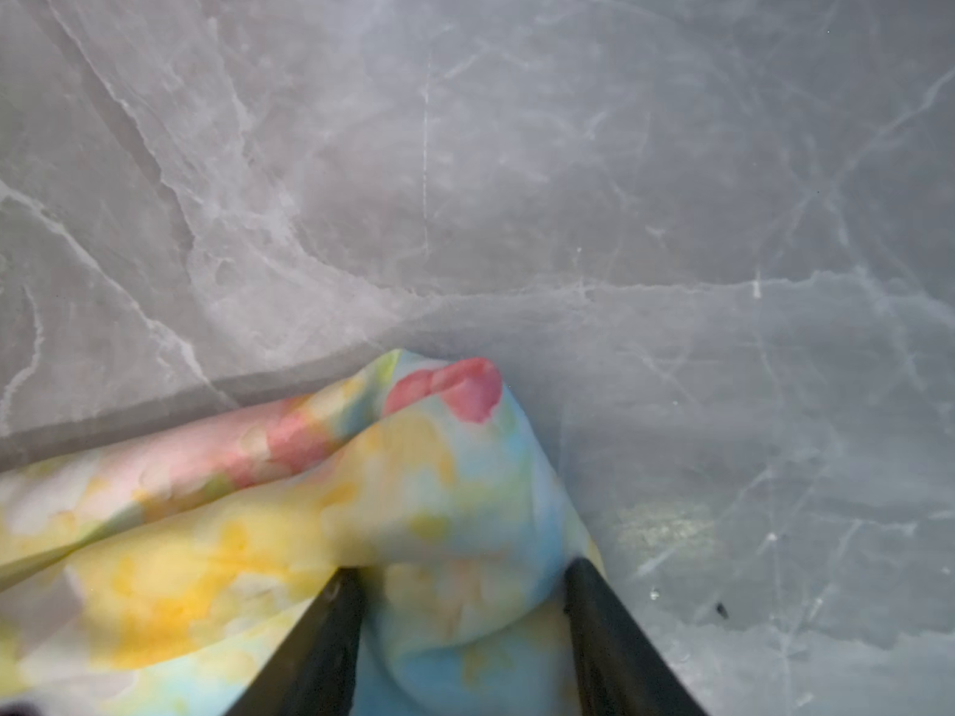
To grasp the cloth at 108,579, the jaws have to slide left.
